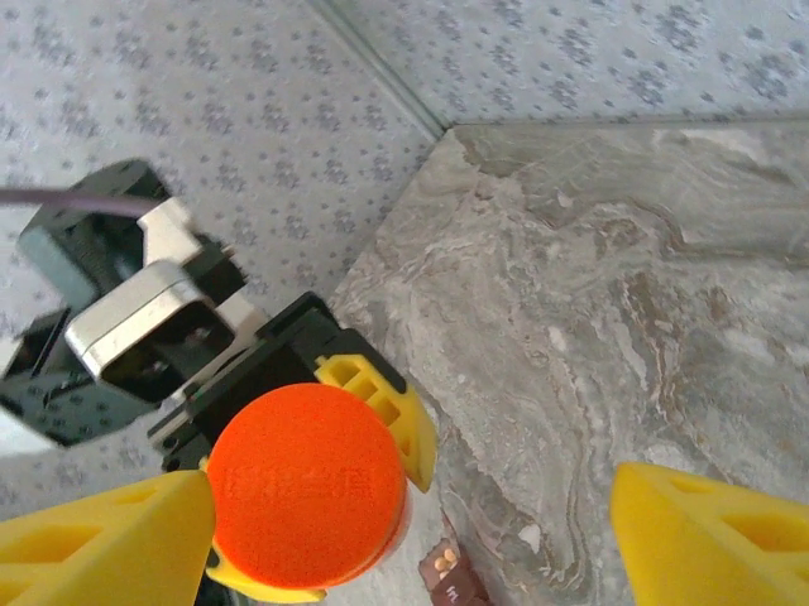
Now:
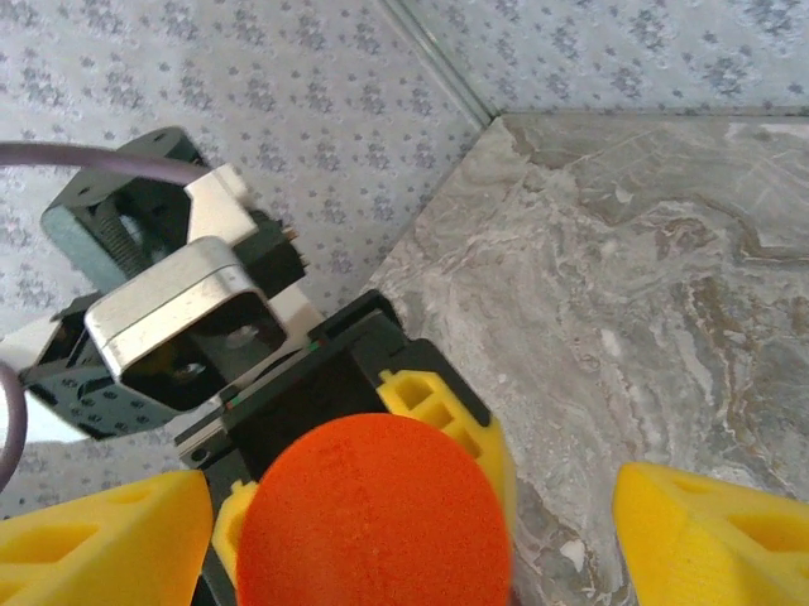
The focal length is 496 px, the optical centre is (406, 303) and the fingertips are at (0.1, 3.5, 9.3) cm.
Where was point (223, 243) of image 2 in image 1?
[174, 263]
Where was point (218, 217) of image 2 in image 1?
[168, 242]
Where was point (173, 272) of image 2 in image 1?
[136, 289]
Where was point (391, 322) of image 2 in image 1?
[326, 318]
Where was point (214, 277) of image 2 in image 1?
[169, 291]
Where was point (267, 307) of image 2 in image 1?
[215, 312]
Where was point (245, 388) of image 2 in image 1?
[206, 382]
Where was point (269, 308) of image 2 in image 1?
[217, 313]
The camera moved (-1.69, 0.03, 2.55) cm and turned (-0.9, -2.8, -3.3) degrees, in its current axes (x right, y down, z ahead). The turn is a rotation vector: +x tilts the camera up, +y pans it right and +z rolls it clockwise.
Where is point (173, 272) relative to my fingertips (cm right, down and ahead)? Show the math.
Match in image 1: (136, 289)
Lens distortion: small
Without the rotation = (136, 289) rotated by (0.9, 2.8, 3.3) degrees = (168, 267)
Disparity in x = 168 - 173 = -5 px, too small to triangulate
Depth by eye ≈ 12.8 cm
Right of the camera = (x - centre x) × depth / focal length = (173 - 406) × 12.8 / 496 = -6.0 cm
Down from the camera = (y - centre y) × depth / focal length = (272 - 303) × 12.8 / 496 = -0.8 cm
From the fingertips = (right, down, depth) - fingertips = (-6.0, -0.8, 12.8) - (0.1, 3.5, 9.3) = (-6.1, -4.3, 3.5) cm
Between the fingers? no
